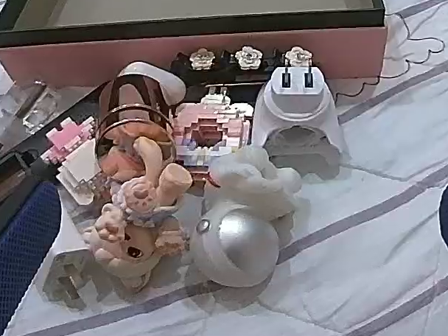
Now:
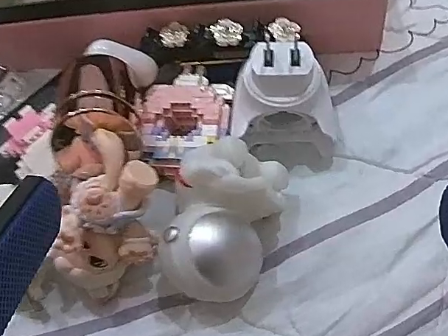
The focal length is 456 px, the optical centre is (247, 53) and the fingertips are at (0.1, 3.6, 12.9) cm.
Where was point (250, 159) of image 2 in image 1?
[270, 165]
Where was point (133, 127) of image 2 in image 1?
[169, 136]
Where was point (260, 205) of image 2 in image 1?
[277, 205]
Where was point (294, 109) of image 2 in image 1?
[307, 123]
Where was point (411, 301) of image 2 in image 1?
[407, 289]
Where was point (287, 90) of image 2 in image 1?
[302, 107]
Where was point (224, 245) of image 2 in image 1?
[248, 236]
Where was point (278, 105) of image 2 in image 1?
[293, 120]
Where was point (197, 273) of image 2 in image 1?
[226, 259]
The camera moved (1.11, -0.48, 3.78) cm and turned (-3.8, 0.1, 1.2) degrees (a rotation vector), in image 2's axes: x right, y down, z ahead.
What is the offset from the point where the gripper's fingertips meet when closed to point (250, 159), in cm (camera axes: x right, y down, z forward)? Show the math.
Same point in image 1: (270, 165)
Lens distortion: small
Without the rotation = (270, 165) rotated by (3.8, -0.1, -1.2) degrees = (271, 133)
Disparity in y = 133 - 159 = -26 px
Pixels from centre = 133 - 53 = 80 px
Depth = (focal length · move down - pixels from centre · move ahead) / disparity = (456 · (-0.48) - 80 · 3.78) / (-26) = (-218.88 - 302.4) / (-26) = -521.28 / (-26) = 20.0 cm
Right of the camera = (x - centre x) · depth / focal length = (250 - 247) · 20.0 / 456 = 0.1 cm
Down from the camera = (y - centre y) · depth / focal length = (159 - 53) · 20.0 / 456 = 4.6 cm
Offset = (right, down, depth) - fingertips = (0.1, 4.6, 20.0) - (0.1, 3.6, 12.9) = (0.0, 1.0, 7.1) cm
Between the fingers? no
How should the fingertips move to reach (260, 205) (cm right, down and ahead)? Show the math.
Same point in image 1: (277, 205)
Lens distortion: small
Without the rotation = (277, 205) rotated by (3.8, -0.1, -1.2) degrees = (278, 171)
Disparity in y = 171 - 205 = -34 px
Pixels from centre = 171 - 53 = 118 px
Depth = (focal length · move down - pixels from centre · move ahead) / disparity = (456 · (-0.48) - 118 · 3.78) / (-34) = (-218.88 - 446.04) / (-34) = -664.92 / (-34) = 19.6 cm
Right of the camera ≈ 0.6 cm
Down from the camera ≈ 6.8 cm
Offset = (right, down, depth) - fingertips = (0.6, 6.8, 19.6) - (0.1, 3.6, 12.9) = (0.5, 3.2, 6.7) cm
Between the fingers? no
